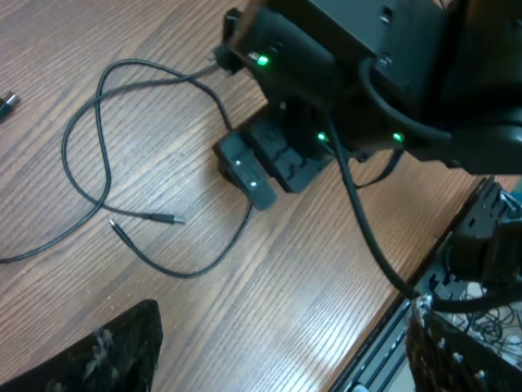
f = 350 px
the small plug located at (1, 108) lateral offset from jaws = 30.5 centimeters left.
